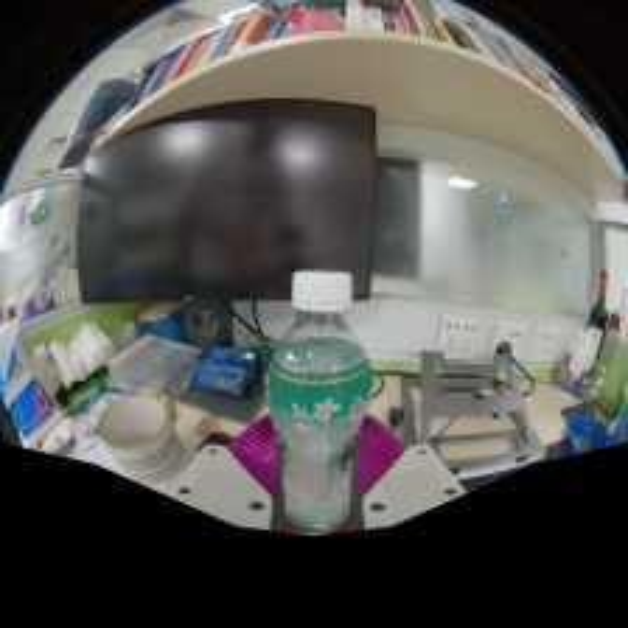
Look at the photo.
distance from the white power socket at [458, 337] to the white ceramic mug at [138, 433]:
0.506 m
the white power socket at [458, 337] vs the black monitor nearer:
the black monitor
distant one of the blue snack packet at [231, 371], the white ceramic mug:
the blue snack packet
